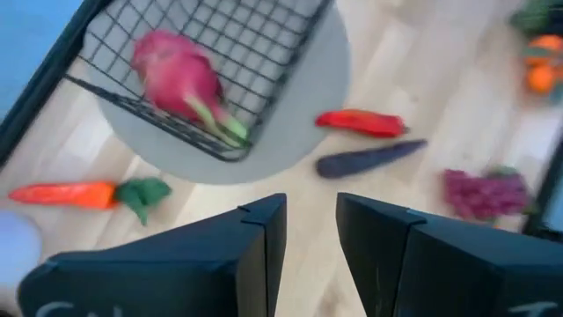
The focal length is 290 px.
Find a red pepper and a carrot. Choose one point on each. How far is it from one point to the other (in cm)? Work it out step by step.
Red pepper: pixel (376, 124), depth: about 40.8 cm
Carrot: pixel (89, 194), depth: about 35.9 cm
Offset in the image plane: about 39.1 cm
Depth offset = 40.8 - 35.9 = 4.9 cm
Distance = sqrt(offset in the image plane^2 + depth offset^2) = sqrt(39.1^2 + 4.9^2) = 39.4 cm
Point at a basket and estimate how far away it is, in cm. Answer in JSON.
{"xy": [252, 33], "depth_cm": 43.6}
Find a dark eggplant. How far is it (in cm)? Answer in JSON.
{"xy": [345, 164], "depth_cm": 39.5}
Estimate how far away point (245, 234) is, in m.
0.054
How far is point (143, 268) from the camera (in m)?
0.035
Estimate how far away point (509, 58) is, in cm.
47.3
